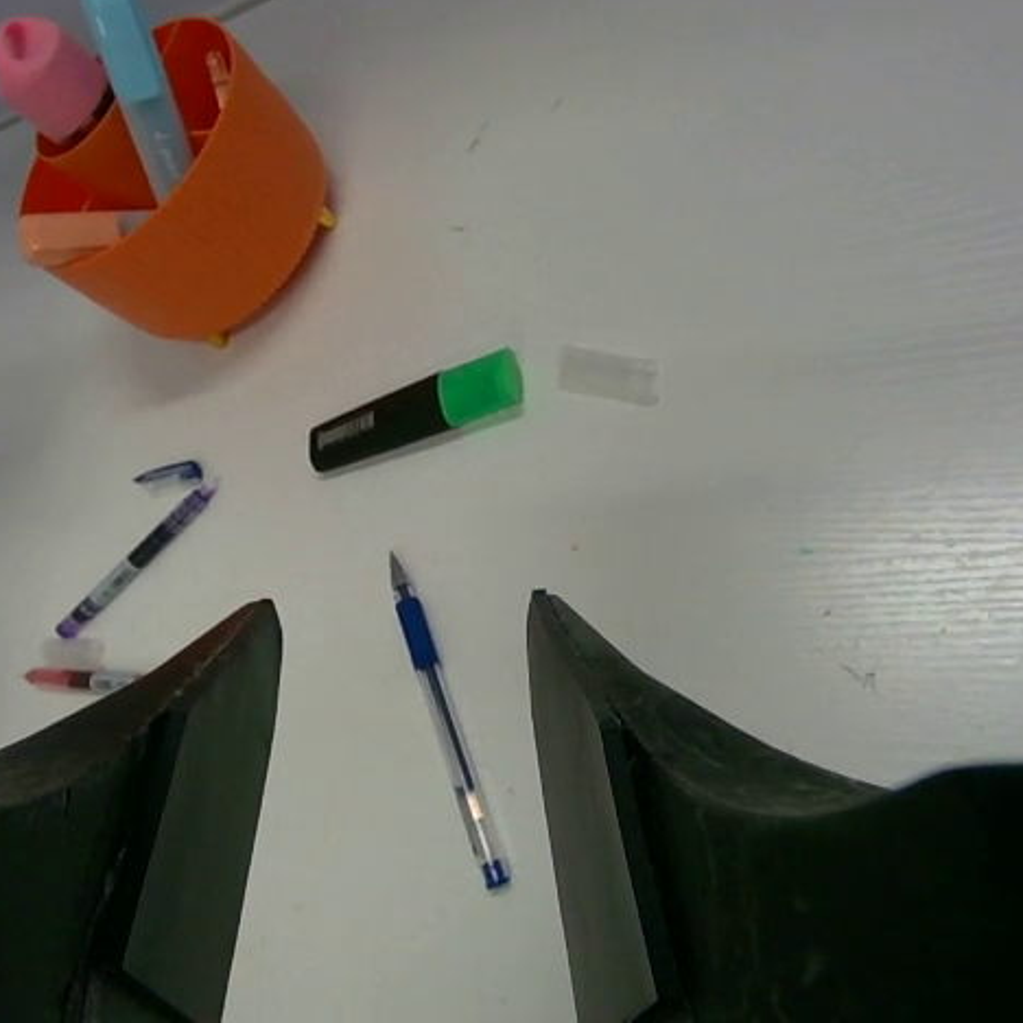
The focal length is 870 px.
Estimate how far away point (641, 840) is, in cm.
6.6
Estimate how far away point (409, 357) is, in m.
0.405
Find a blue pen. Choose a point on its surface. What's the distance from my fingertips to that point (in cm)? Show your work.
Where the fingertips would meet: pixel (402, 616), depth ~ 14.9 cm
Blue pen: pixel (407, 606), depth ~ 34.7 cm
Ahead = object depth - fingertip depth = 34.7 - 14.9 = 19.8 cm
Right of the fingertips ~ -0.5 cm
Down from the fingertips ~ 2.2 cm
Total distance = sqrt(ahead**2 + right**2 + down**2) = sqrt(19.8**2 + (-0.5)**2 + 2.2**2) = 19.9 cm
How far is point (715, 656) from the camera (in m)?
0.288
